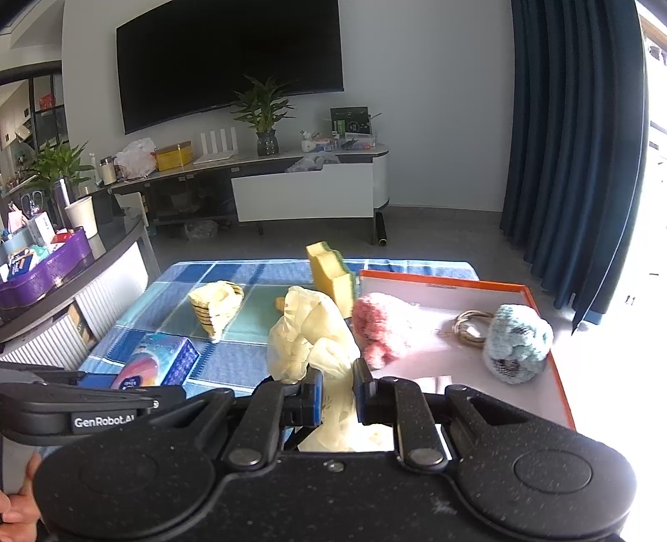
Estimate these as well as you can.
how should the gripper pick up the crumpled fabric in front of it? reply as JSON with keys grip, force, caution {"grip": "pinch a gathered fold between the jaws", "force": "light to moderate", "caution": "lift slowly so it doesn't drag nearby items"}
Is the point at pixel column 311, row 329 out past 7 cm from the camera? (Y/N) Y
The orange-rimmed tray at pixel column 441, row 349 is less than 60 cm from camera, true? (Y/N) Y
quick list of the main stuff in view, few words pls gripper, sponge, crumpled cloth, fuzzy balls, tray, small box, table, TV, plants, curtain
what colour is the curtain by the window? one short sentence The curtain is dark blue.
